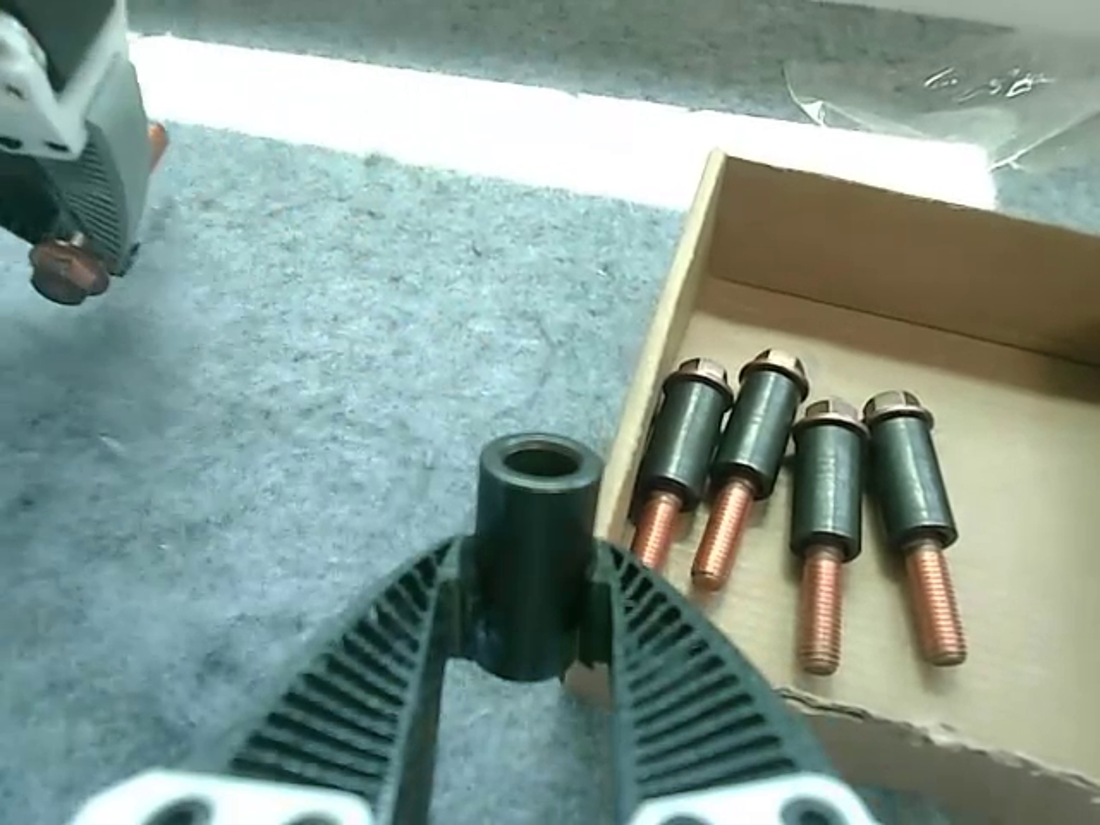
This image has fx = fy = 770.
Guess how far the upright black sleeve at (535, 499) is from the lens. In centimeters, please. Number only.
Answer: 11.0
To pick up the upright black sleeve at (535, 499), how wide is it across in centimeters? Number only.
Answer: 1.7
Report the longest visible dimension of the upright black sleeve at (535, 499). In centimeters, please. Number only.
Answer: 3.8
